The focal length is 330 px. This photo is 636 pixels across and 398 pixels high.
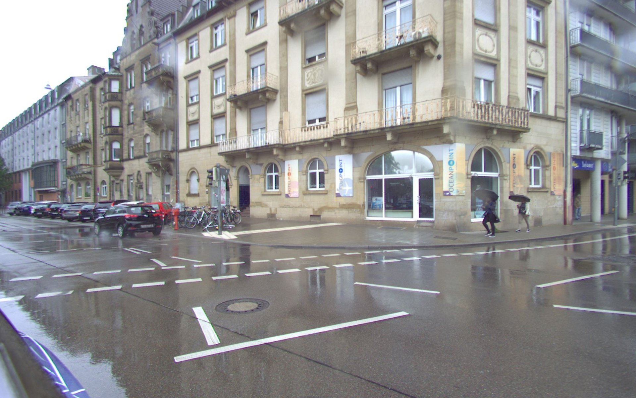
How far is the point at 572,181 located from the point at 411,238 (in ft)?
34.4

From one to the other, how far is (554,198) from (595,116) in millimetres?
6854

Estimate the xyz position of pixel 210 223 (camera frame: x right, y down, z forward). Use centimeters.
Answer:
(-510, 124, 1651)

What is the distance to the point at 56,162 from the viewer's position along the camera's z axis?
49.9m

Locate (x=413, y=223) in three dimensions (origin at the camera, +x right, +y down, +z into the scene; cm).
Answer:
(467, 116, 1543)

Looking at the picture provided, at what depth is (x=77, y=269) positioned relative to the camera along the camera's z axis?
7.52m

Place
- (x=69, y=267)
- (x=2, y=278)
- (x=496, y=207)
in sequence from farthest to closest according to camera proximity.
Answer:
(x=496, y=207) > (x=69, y=267) > (x=2, y=278)

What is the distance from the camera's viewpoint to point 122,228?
1388 centimetres

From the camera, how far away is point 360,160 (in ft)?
56.3

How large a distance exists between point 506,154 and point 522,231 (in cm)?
361

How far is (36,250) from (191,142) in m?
17.9

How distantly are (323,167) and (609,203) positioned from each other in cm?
2708

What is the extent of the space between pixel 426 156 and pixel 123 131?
33.0 meters

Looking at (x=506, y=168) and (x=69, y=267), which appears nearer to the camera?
(x=69, y=267)

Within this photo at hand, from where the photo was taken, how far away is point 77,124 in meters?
43.6

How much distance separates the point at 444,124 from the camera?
13745 mm

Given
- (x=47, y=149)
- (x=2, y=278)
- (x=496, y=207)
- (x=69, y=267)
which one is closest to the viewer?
(x=2, y=278)

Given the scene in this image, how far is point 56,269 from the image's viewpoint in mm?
7591

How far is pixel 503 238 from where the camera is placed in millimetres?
12738

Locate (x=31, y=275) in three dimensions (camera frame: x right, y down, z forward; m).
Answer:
(-5.93, 1.59, 6.95)

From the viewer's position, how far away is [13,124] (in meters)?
71.5

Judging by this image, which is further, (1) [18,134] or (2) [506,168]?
(1) [18,134]

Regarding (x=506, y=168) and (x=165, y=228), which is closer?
(x=165, y=228)
